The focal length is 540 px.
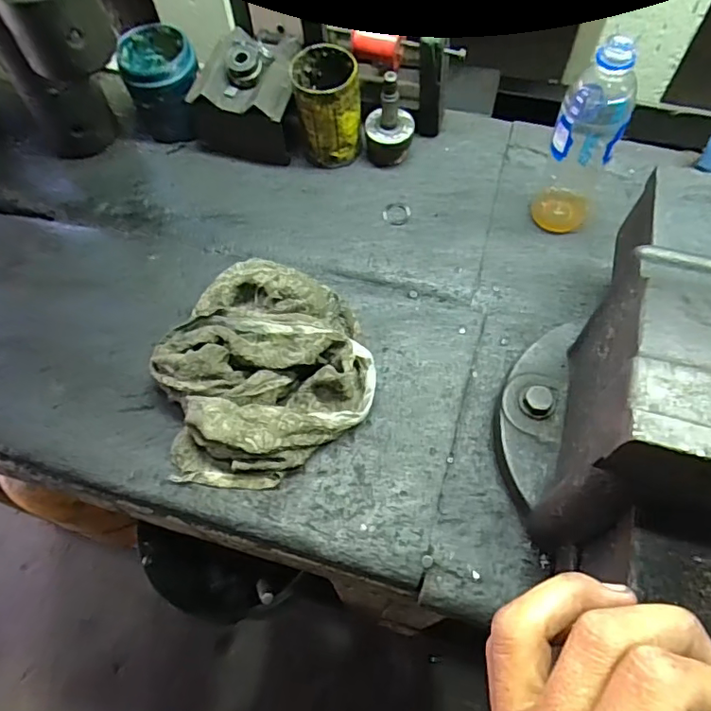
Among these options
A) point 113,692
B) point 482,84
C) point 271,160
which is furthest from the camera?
point 113,692

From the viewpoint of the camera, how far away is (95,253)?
637 mm

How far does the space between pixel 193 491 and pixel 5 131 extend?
1.870 feet

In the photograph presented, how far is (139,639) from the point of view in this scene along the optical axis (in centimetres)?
120.7

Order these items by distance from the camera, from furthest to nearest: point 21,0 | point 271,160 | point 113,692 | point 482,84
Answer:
point 113,692, point 482,84, point 271,160, point 21,0

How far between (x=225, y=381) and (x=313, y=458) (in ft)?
0.361

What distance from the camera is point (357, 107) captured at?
24.42 inches

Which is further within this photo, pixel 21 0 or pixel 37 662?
pixel 37 662

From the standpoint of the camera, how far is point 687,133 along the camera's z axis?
0.639 m

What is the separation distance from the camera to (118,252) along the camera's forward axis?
2.070ft

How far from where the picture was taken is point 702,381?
0.241 m

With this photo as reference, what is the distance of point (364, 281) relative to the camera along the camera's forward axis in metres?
0.604

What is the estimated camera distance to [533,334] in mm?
562

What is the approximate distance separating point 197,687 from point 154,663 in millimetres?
111

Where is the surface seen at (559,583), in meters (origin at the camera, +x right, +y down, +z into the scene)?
(0.080, 0.090, 0.210)

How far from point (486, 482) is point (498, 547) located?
2.25 inches

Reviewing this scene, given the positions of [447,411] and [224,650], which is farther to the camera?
[224,650]

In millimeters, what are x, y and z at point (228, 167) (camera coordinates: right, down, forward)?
(-161, -238, 679)

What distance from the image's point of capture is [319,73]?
24.79 inches

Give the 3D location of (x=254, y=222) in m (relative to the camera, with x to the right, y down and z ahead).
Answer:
(-0.121, -0.159, 0.643)

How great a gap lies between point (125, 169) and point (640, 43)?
2.259 feet

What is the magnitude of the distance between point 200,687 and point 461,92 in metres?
1.322

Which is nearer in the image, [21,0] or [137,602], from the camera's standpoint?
[21,0]
